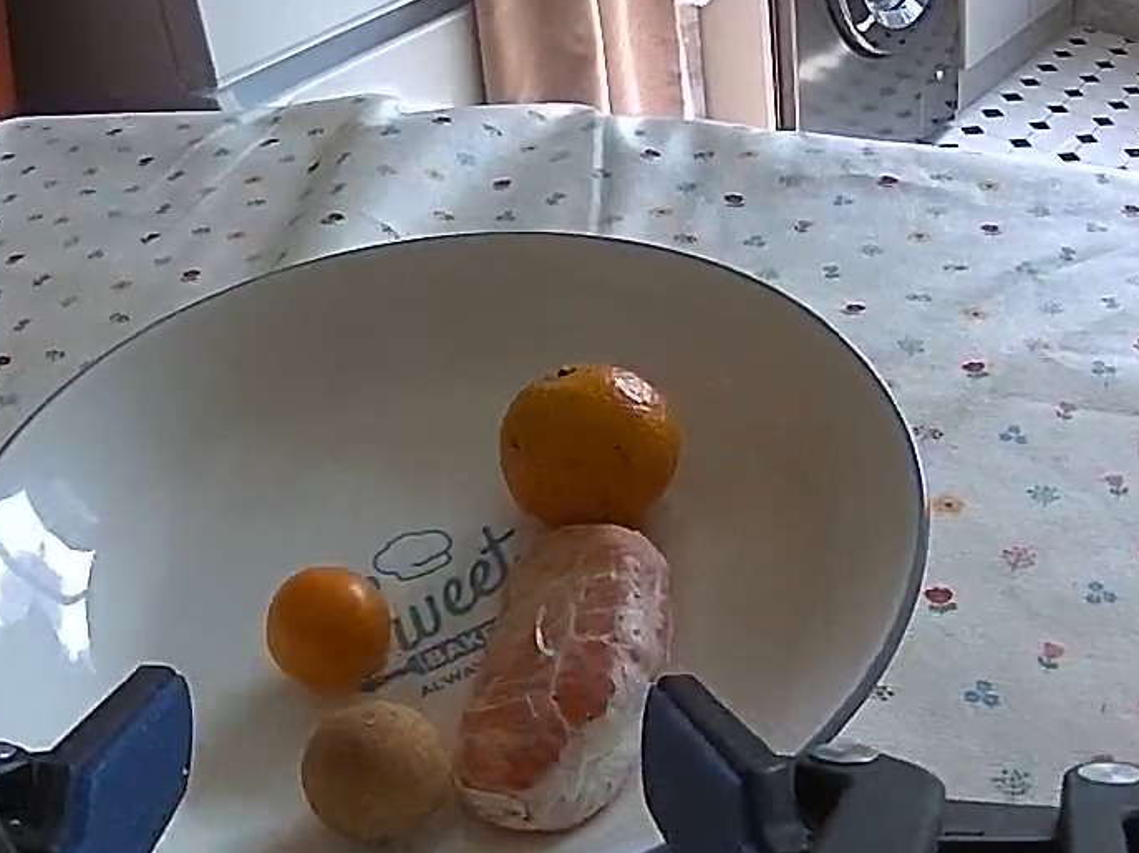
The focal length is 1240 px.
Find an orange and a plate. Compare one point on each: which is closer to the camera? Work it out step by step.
Orange: pixel (591, 436), depth ≈ 26.5 cm
Plate: pixel (314, 414), depth ≈ 32.2 cm
Comparison: 26.5 < 32.2
Closer: orange
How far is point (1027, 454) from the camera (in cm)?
28.2
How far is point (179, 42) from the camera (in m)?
1.042
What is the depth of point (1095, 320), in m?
0.323
